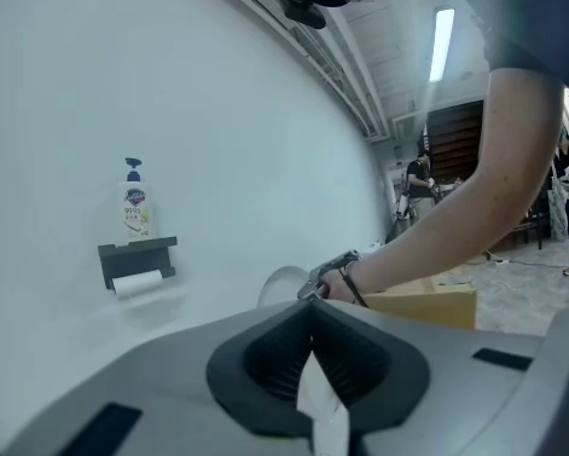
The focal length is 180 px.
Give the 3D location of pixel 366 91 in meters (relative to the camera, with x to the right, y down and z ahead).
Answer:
(1.144, -1.963, 2.015)

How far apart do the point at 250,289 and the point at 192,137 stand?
56.9cm

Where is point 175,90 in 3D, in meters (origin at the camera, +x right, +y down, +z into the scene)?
(-0.380, -0.443, 0.471)

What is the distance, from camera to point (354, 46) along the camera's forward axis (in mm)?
1205

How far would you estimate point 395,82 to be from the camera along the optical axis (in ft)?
6.58

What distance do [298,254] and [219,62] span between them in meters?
0.98

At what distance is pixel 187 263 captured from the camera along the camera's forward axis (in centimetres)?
51.2

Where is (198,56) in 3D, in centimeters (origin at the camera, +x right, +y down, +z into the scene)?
(-37.2, -66.8, 52.2)

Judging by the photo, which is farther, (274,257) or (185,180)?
(274,257)

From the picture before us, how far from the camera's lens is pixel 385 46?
1387 millimetres

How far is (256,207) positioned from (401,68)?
9.757ft

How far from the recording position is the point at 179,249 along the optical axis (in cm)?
49.6

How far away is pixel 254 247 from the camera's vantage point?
2.335ft

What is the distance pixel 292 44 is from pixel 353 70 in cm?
96.7

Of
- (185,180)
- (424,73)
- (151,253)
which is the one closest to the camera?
(151,253)

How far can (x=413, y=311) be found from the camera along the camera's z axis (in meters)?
0.73

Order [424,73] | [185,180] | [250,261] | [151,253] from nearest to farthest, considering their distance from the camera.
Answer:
[151,253] → [185,180] → [250,261] → [424,73]

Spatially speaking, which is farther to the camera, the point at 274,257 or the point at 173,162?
the point at 274,257

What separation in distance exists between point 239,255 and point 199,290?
0.18 metres

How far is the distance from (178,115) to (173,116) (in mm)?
19

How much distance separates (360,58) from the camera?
1365 millimetres

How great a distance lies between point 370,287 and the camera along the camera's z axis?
0.29 metres
